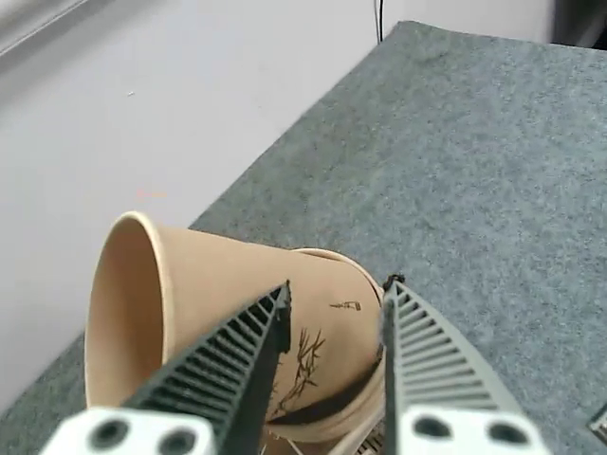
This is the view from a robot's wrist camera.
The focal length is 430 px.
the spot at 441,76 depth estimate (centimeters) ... 52.3
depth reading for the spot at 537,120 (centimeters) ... 43.8
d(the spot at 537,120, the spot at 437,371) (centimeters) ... 42.8
